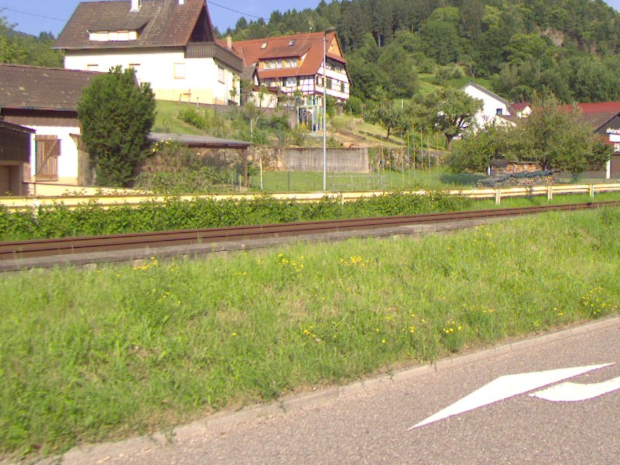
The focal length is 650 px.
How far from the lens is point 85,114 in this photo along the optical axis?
25.9 metres

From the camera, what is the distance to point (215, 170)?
33.5m

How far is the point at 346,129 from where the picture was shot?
58.4 m

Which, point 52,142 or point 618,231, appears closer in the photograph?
point 618,231

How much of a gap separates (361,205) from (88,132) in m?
13.7

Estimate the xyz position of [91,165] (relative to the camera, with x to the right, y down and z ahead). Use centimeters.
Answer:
(-935, -280, 2815)

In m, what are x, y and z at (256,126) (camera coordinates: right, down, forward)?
(-3.44, -6.55, 41.49)

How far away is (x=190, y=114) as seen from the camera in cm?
4219

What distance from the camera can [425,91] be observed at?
211ft

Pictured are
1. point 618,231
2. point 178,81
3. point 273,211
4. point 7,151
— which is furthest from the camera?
point 178,81

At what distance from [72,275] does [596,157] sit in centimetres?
5013

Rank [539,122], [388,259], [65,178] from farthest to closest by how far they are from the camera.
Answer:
[539,122]
[65,178]
[388,259]

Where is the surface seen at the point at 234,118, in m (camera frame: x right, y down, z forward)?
(-5.15, -7.60, 44.56)

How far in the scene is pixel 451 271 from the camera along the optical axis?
7.18m

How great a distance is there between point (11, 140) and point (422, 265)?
20.3 m

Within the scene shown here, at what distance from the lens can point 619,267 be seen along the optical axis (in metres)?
8.73

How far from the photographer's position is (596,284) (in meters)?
7.75

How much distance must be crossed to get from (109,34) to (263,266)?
185ft

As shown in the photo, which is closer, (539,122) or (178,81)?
(539,122)

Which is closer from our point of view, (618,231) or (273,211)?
(618,231)

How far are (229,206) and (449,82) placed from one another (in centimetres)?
5193

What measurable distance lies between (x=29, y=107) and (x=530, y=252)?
26247 millimetres

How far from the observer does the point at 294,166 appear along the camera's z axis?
42617mm
